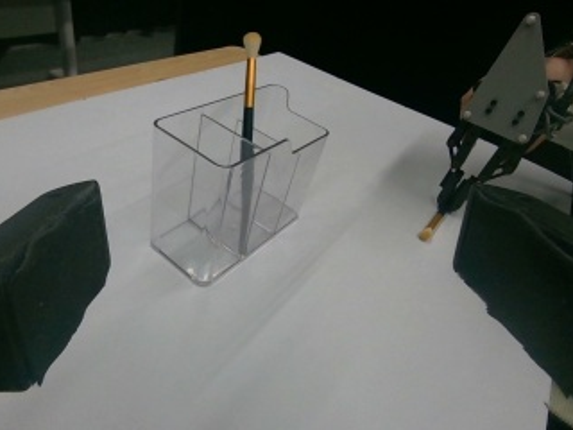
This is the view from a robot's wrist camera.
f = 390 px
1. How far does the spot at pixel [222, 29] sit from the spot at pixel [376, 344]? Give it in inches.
About 50.9 in
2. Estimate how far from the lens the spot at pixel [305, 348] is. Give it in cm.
About 25.3 cm
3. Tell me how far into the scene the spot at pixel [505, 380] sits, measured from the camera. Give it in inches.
About 10.8 in
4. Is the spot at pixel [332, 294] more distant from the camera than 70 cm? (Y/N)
N
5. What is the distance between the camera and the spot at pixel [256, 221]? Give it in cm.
About 27.8 cm
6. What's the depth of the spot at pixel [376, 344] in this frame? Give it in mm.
About 269 mm
